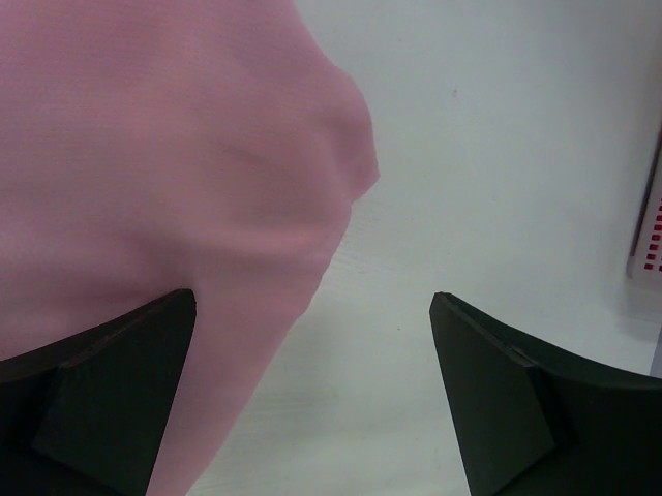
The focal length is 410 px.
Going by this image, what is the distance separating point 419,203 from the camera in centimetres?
25.3

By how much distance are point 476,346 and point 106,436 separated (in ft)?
0.301

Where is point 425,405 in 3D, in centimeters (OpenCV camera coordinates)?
(7.0, 10.7, 28.5)

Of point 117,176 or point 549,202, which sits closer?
point 117,176

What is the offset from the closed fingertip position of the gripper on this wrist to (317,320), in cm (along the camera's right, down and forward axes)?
(0.0, 2.0, 7.4)

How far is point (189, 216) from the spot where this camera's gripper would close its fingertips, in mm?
56

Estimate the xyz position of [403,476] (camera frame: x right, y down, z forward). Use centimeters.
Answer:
(5.5, 15.8, 28.5)

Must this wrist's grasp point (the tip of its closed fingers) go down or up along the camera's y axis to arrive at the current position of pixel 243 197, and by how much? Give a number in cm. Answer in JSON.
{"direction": "up", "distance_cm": 4.1}

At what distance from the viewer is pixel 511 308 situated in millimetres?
327

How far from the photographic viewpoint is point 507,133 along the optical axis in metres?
0.291

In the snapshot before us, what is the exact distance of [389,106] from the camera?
0.749ft

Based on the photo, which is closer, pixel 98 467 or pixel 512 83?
pixel 98 467

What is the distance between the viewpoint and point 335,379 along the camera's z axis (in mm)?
237

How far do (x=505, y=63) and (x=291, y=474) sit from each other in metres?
0.300

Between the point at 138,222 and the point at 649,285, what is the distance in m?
0.498

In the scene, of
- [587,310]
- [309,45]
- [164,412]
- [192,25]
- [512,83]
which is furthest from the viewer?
[587,310]

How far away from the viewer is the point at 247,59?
0.174 metres

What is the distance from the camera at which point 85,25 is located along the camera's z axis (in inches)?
5.51

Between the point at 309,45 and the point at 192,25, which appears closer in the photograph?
the point at 192,25

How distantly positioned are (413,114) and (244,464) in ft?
0.713

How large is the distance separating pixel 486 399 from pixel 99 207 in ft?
0.430

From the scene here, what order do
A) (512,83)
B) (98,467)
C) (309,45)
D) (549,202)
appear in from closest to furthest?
1. (98,467)
2. (309,45)
3. (512,83)
4. (549,202)

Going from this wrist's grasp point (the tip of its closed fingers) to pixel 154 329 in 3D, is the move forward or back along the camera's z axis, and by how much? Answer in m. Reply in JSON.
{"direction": "back", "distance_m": 0.032}

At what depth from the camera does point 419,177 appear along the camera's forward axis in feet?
0.818

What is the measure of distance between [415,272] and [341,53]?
136mm

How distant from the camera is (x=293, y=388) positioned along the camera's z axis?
0.726ft

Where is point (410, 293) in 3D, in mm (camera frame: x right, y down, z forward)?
(53, 25, 260)
